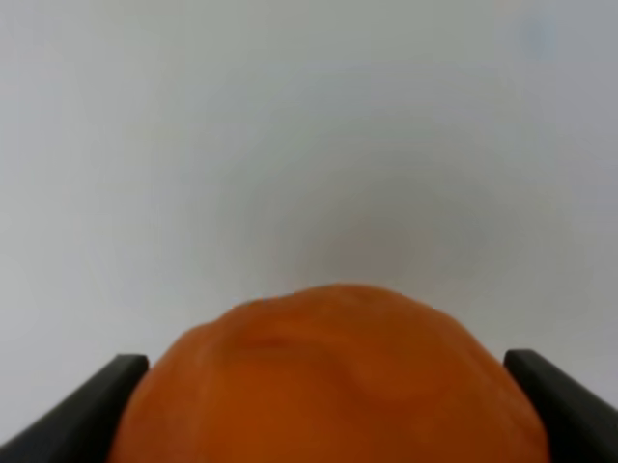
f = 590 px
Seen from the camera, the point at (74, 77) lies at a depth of 17 centimetres.
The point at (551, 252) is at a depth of 18 centimetres.
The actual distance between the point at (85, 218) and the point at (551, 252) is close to 14 centimetres.
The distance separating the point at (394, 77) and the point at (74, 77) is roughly 9 centimetres.
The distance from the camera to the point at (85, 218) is 18 centimetres.
